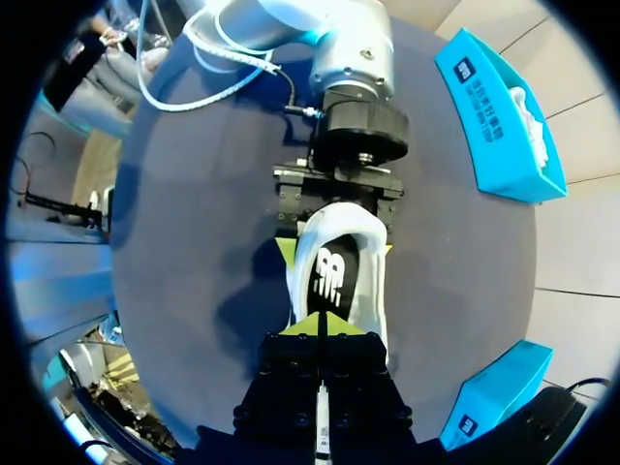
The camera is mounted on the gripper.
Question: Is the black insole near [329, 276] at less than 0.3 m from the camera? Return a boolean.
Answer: true

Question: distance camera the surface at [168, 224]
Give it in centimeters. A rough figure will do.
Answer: 21 cm

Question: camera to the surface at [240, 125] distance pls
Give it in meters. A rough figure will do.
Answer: 0.23 m

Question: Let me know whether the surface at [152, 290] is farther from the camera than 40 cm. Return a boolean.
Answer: false

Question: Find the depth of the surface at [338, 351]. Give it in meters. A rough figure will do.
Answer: 0.08 m

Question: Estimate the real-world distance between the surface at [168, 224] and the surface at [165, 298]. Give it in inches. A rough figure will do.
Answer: 4 in

